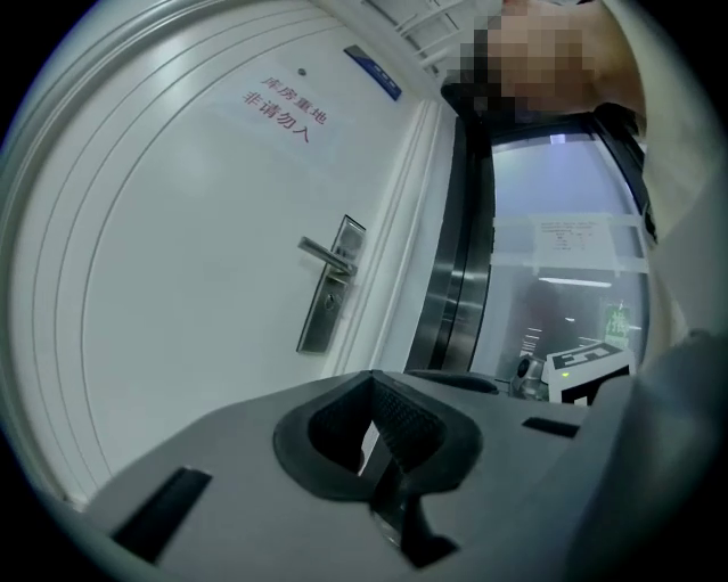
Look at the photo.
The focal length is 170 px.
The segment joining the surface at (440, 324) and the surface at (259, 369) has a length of 52 centimetres.
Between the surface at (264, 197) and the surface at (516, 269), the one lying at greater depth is the surface at (516, 269).
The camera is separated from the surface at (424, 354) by 53 centimetres.
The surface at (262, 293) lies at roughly 29 centimetres from the camera.
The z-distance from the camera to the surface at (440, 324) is 54 centimetres.
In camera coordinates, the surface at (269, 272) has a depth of 30 centimetres.
